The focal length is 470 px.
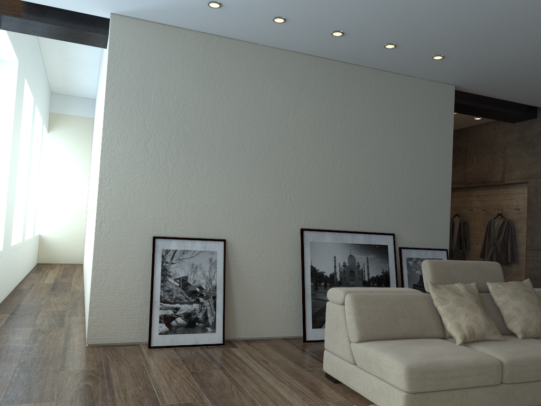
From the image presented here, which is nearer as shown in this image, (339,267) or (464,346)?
(464,346)

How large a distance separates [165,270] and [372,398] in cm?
218

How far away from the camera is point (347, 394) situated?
10.8 feet

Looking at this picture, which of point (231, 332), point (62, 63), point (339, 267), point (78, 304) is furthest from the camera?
point (62, 63)

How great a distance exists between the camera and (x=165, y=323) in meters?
4.23

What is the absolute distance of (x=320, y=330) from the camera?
4.77 meters

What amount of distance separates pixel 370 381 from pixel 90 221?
4.60 m

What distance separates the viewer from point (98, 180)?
4239 millimetres

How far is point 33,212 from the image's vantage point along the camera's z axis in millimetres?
9267

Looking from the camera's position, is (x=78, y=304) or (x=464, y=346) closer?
(x=464, y=346)

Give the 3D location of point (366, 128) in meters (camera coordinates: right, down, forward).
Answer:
(1.08, -0.84, 5.27)

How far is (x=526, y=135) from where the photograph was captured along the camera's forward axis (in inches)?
269

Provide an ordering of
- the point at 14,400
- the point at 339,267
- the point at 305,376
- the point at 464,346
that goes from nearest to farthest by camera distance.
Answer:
the point at 14,400
the point at 464,346
the point at 305,376
the point at 339,267

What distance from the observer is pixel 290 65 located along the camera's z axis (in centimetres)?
493

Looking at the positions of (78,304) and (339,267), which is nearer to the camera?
(339,267)

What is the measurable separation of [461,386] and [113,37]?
13.0ft

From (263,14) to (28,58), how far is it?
4.26 metres

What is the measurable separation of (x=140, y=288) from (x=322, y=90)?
2.77 meters

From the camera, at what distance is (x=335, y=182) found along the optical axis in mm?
5099

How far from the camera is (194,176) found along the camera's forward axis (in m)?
4.52

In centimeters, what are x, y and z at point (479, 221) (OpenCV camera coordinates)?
(342, 30, 766)

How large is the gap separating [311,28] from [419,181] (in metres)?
2.27

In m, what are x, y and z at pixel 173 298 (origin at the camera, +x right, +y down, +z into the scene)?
(-0.89, 0.88, 4.30)
